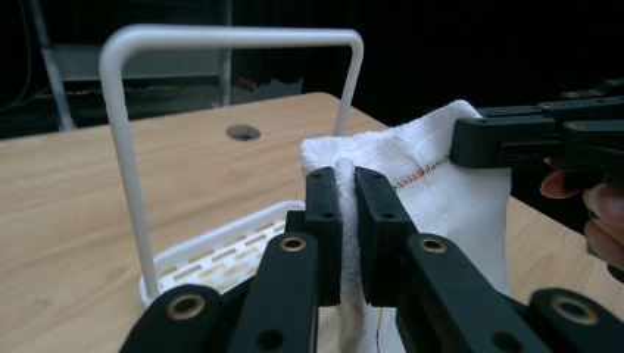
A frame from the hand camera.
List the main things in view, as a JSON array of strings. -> ["white cloth", "white rack with slotted base", "wooden table", "black gripper in the foreground", "second black gripper", "part of a hand"]
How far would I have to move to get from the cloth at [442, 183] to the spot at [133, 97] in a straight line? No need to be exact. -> 2.1 m
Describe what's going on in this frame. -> Two black grippers are at a white cloth above a light wood table, one from the foreground and one from the right. A white rack with a tall bar and a slotted base stands on the table behind the cloth. The background is dark, and a few fingers show at the right edge.
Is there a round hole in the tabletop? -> Yes, there's a round hole in the wooden tabletop.
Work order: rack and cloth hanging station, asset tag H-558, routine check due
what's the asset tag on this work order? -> Asset tag H-558
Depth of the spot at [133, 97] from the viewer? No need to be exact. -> 1.9 m
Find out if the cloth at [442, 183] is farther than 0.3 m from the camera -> No
